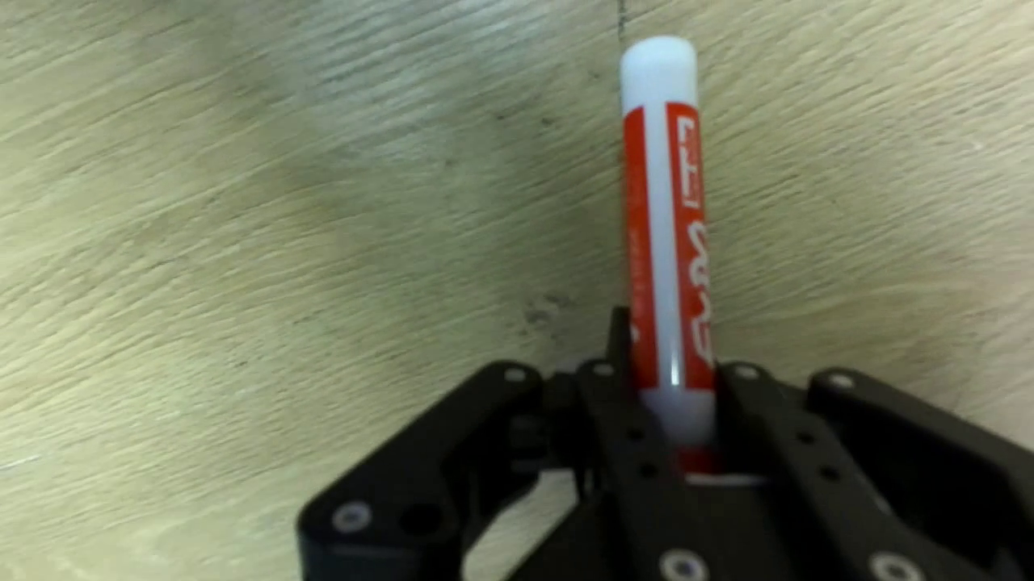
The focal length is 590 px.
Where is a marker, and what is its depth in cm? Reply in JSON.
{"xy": [673, 356], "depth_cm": 13.2}
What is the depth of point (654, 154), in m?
0.14
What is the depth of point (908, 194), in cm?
19.8
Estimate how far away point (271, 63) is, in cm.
19.0
